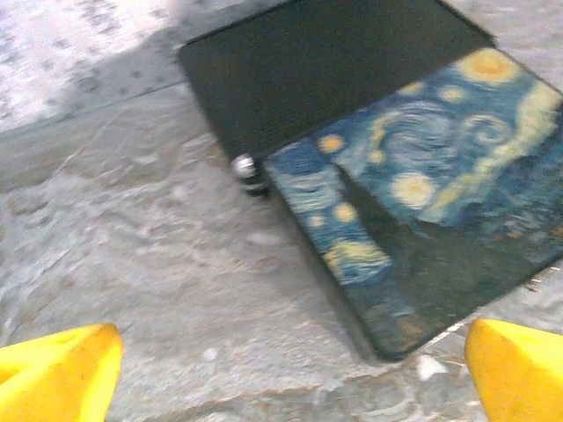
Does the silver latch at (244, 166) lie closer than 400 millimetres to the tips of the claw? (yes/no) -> yes
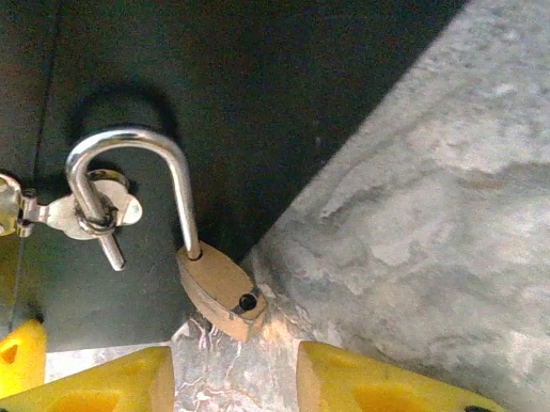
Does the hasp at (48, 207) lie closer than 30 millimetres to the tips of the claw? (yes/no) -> no
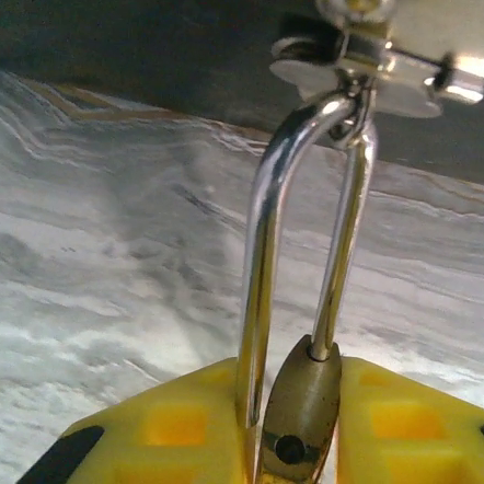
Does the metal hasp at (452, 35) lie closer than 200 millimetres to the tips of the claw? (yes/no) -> yes
